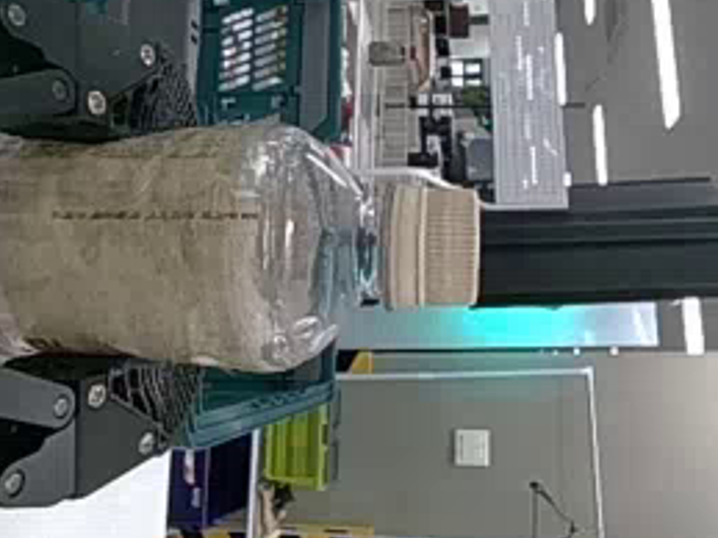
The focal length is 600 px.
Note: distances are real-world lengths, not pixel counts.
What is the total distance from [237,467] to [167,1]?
1.939 meters

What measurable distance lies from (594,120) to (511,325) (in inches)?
202.09

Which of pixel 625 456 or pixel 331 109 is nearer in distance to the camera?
pixel 331 109

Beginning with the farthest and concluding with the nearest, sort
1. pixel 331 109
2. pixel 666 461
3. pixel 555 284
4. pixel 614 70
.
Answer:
pixel 614 70
pixel 666 461
pixel 555 284
pixel 331 109

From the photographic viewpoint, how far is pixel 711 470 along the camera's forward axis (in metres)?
2.015

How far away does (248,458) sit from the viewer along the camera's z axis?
212.5 centimetres

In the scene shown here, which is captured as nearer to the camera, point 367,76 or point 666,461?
point 367,76

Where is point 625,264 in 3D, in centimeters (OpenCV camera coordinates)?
(71.0, -1.1, 154.5)

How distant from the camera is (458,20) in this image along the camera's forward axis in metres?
10.879

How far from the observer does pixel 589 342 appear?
221.0 cm

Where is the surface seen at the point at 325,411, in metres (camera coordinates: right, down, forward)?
(-0.104, 0.469, 2.026)

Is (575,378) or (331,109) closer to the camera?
(331,109)

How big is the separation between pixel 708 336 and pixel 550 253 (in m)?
2.642

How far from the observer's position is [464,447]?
2208 millimetres

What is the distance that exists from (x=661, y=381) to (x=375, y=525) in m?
1.161

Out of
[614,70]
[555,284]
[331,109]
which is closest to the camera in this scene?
[331,109]

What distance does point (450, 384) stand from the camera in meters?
2.261

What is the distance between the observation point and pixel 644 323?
218.4 centimetres

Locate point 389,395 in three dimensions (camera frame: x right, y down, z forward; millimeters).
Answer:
(121, 476, 2304)

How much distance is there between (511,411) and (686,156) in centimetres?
279.4

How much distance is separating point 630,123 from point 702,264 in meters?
4.329

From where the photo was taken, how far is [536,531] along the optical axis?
2112mm

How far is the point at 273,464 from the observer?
2.024m
